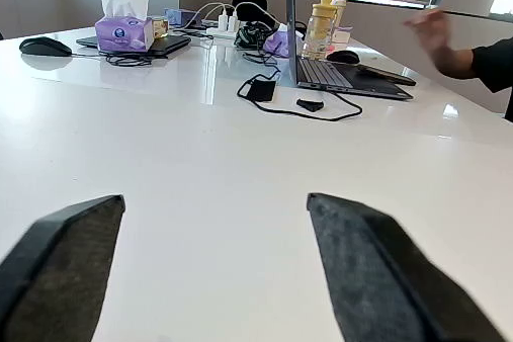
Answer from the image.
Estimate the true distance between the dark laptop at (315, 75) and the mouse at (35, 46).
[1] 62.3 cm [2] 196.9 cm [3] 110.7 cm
[1] 62.3 cm

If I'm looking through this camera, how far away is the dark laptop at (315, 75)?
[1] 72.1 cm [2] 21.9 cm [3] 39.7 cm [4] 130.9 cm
[1] 72.1 cm

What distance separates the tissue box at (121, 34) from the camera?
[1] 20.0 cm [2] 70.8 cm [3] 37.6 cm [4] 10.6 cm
[2] 70.8 cm

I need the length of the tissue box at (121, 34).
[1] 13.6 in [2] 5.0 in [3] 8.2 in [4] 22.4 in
[2] 5.0 in

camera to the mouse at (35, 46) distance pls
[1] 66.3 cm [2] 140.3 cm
[1] 66.3 cm

